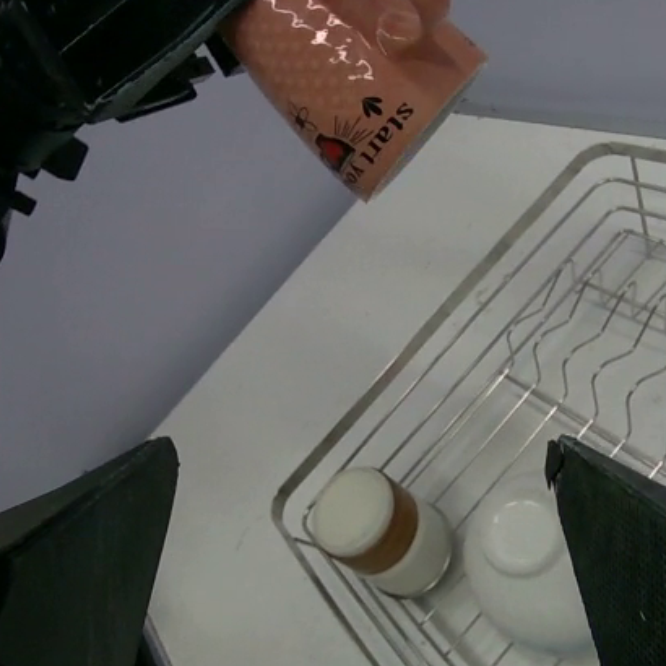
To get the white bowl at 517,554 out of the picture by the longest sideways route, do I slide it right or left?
left
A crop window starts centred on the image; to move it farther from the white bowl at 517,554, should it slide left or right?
left
